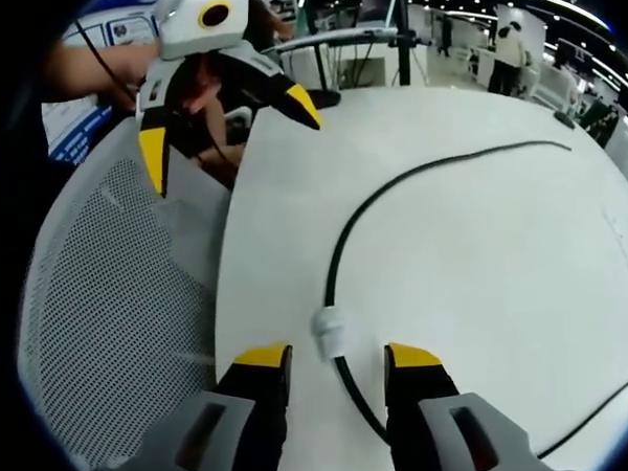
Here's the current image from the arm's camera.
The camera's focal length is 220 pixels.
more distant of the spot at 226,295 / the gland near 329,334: the spot at 226,295
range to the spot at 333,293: 6.2 inches
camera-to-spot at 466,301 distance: 5.1 inches
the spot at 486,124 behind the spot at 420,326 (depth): 5.7 inches
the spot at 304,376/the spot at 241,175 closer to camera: the spot at 304,376
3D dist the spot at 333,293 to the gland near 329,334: 1.2 inches
